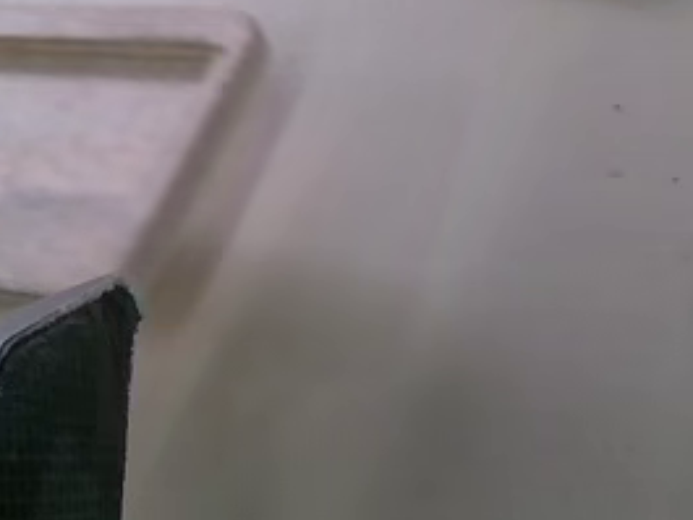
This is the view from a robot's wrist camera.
From the viewpoint of this photo, the point at (490, 314) is 159 millimetres away.
The camera is separated from the point at (302, 388) by 158 millimetres.
From the viewpoint of this photo, the point at (48, 184) is 179 millimetres away.
The point at (66, 207) lies at roughly 175 millimetres from the camera.
The camera is separated from the point at (451, 314) by 160 millimetres.
